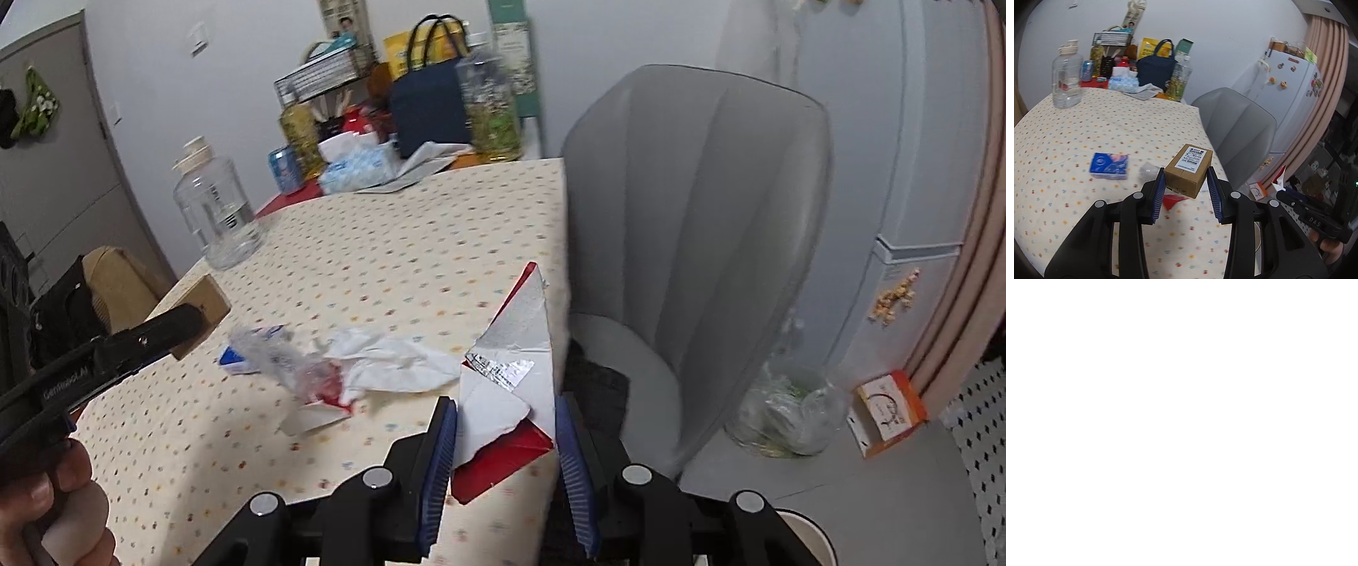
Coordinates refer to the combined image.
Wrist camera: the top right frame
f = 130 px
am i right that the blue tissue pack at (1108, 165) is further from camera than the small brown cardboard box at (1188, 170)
yes

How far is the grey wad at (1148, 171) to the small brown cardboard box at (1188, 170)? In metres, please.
0.086 metres

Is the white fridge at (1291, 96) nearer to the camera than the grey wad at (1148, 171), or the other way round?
the grey wad

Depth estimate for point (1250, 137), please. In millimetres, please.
583 millimetres

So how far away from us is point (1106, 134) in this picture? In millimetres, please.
293 millimetres

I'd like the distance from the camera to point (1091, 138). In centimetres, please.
26.1 centimetres

